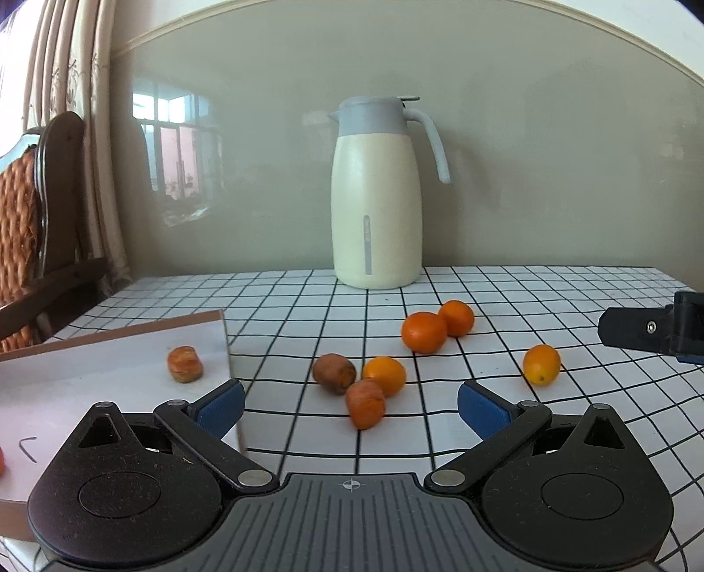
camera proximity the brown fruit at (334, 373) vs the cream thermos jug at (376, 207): The brown fruit.
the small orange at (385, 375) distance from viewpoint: 23.4 cm.
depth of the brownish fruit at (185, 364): 25.7 cm.
